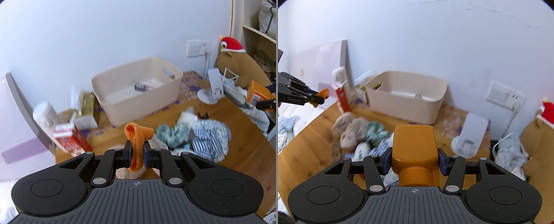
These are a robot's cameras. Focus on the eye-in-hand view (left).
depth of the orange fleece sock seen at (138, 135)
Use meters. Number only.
0.128
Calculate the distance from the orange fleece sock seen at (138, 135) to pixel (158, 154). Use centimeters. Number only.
3.3
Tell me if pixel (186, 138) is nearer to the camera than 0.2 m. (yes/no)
no
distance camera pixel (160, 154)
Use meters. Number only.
0.098
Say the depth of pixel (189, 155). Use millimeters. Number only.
90
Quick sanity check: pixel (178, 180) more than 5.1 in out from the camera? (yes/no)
no
